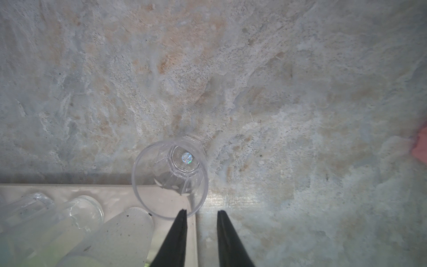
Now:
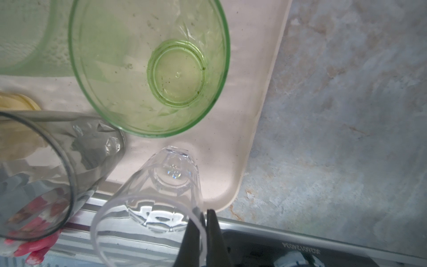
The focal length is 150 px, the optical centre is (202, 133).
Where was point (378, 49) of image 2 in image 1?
[271, 246]
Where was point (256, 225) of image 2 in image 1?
out of view
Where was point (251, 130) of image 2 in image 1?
out of view
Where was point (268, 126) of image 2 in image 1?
out of view
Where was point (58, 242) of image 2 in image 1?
out of view
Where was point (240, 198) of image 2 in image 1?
out of view
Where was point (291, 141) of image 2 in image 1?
out of view
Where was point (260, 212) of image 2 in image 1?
out of view
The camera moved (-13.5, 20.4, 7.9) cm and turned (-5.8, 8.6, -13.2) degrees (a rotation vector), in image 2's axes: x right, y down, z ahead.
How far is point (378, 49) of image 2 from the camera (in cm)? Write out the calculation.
In image 1: (271, 246)
Lens distortion: small, but non-square pixels can throw off triangulation
Depth by eye ≈ 13.9 cm
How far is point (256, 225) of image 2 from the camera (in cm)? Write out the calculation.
In image 1: out of view, so can't triangulate
Depth by eye ≈ 18.2 cm
